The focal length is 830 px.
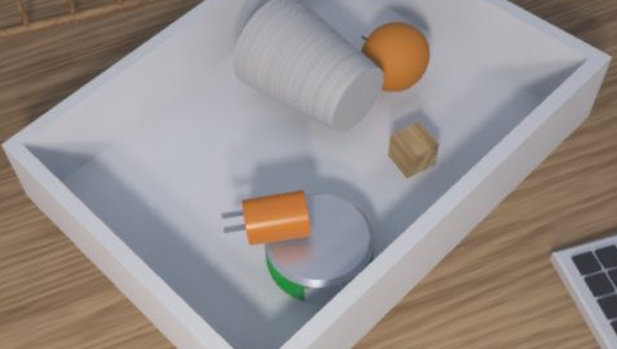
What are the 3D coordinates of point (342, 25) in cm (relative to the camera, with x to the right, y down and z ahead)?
(3.3, -14.7, 82.8)

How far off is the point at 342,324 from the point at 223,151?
224 mm

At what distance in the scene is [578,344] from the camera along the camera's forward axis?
635 mm

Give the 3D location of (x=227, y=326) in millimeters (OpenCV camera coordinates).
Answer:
(-63, 118, 640)

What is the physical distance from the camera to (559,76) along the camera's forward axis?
0.735 m

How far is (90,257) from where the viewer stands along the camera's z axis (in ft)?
2.199

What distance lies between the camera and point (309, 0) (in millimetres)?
850

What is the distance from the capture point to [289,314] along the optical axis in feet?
2.119

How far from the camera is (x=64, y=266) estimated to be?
0.676 meters

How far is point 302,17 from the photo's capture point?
2.344 ft

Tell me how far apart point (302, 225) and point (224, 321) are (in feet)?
0.326

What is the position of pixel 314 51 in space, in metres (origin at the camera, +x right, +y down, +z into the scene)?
(0.004, -0.103, 0.696)

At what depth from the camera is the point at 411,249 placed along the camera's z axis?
0.599m

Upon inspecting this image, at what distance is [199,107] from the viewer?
2.526ft
